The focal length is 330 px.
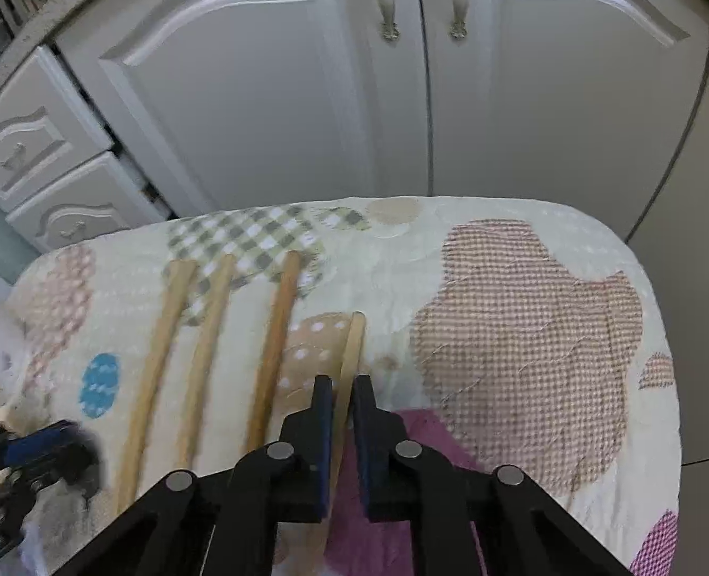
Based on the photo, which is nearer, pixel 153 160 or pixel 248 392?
pixel 248 392

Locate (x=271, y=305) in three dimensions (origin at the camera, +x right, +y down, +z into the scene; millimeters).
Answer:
(-40, 8, 153)

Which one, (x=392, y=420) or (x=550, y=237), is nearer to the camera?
(x=392, y=420)

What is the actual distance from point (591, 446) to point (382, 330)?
4.16 inches

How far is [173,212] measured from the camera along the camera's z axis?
51.6 cm

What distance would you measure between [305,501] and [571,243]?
16.6cm

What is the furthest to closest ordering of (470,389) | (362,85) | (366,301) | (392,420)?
(362,85)
(366,301)
(470,389)
(392,420)

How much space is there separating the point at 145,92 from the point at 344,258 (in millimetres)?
387

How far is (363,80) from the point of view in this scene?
0.323m

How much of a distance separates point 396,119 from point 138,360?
375mm

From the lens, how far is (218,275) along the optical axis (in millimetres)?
167

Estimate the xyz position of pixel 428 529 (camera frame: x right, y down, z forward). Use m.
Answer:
(0.016, 0.048, 0.051)

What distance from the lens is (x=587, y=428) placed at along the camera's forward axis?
0.326 ft

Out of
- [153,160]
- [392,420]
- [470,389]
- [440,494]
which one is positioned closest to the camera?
[440,494]

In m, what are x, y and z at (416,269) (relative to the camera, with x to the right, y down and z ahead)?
(0.029, -0.009, 0.150)

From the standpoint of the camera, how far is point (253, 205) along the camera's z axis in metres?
0.509

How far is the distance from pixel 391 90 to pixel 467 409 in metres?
0.353

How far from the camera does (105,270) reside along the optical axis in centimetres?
19.1

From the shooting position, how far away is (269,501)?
0.198 ft

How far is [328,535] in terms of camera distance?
0.097 m

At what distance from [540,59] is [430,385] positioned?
38.3 cm

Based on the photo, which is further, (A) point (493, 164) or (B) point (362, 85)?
(A) point (493, 164)

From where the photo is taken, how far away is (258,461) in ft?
0.235
